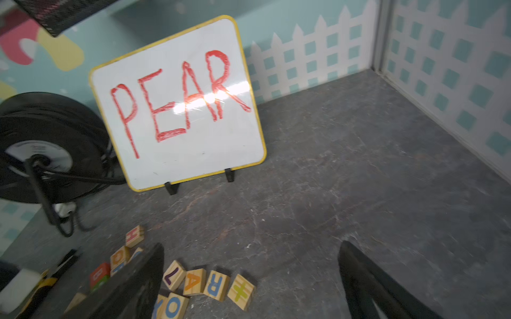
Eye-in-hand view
[request] If you moved each item into the custom-cut foam slot meant for the other, which would drop in easily, the whiteboard at column 178, row 137 or the cube at column 196, row 276? Answer in JSON.
[reply] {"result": "the cube"}
[request] Suppose two grippers wait at opposite side edges of the image. Which one, right or left, has the shorter reach to the whiteboard at column 178, row 137? Answer in JSON.
[reply] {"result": "left"}
[request] Suppose the length of the whiteboard at column 178, row 137 minus the length of the block at column 215, row 289 came out below zero. Must something have gone wrong? Answer in JSON.
[reply] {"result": "yes"}
